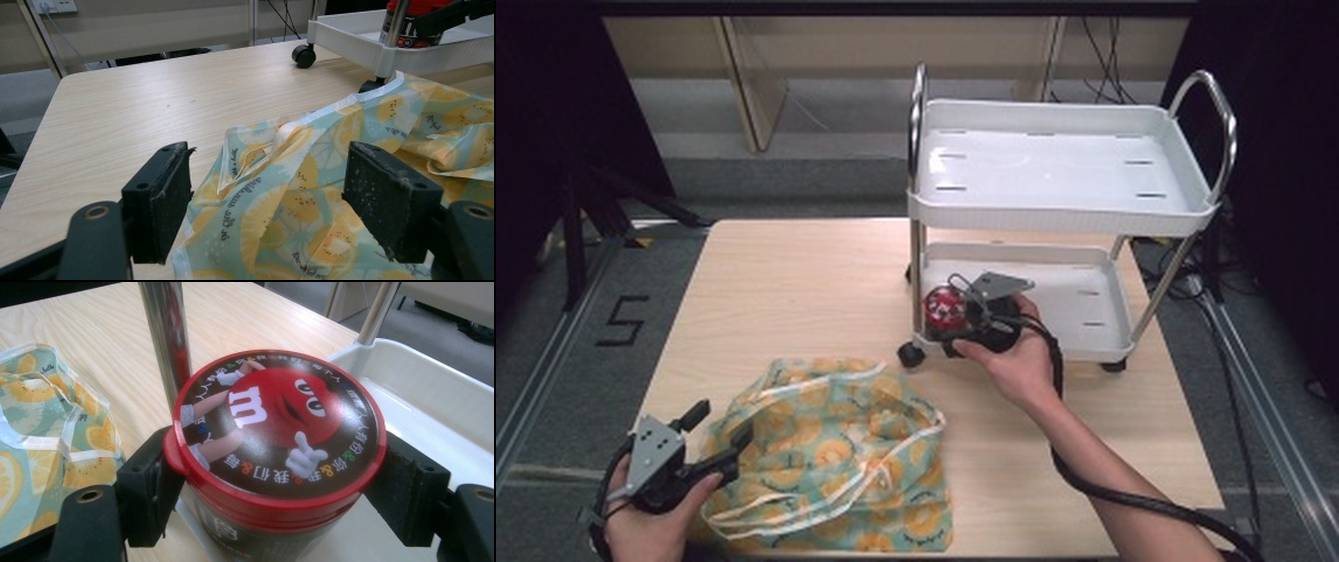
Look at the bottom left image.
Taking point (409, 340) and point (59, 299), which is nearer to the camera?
point (59, 299)

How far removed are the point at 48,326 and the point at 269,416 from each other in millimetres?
382

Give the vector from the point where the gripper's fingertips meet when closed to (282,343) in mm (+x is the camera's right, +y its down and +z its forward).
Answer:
(39, -111, 223)

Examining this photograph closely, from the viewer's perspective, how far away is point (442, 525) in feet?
0.219

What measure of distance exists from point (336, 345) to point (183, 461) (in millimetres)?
325

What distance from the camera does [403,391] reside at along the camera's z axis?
0.218 metres

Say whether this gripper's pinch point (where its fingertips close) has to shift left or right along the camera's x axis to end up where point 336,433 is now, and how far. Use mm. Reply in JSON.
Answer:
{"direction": "right", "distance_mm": 17}

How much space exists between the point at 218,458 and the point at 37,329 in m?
0.384

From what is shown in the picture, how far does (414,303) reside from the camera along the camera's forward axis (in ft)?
6.958

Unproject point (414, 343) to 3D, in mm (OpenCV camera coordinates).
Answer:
(1137, -533, 1705)

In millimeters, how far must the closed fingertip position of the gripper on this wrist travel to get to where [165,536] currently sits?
112

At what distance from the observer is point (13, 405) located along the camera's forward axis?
0.205 meters

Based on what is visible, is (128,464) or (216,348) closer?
(128,464)

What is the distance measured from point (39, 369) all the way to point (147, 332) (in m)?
0.130

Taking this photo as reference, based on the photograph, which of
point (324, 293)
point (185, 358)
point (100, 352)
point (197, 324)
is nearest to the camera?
point (185, 358)

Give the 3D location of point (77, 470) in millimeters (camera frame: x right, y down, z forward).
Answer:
(-104, 30, 154)

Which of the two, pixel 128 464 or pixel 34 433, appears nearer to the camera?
pixel 128 464

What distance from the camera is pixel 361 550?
165mm

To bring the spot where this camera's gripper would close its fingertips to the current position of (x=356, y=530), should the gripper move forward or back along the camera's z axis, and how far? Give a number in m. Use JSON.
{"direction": "forward", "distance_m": 0.060}

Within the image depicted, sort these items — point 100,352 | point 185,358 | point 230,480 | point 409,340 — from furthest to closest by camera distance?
point 409,340 > point 100,352 > point 185,358 > point 230,480

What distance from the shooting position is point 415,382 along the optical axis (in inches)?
8.20

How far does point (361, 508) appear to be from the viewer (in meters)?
0.183

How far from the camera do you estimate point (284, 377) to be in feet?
0.285

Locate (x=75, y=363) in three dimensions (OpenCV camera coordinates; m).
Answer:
(-0.192, -0.066, 0.282)

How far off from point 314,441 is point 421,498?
0.032m

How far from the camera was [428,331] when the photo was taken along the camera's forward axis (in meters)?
1.821

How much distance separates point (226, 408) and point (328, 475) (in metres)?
0.034
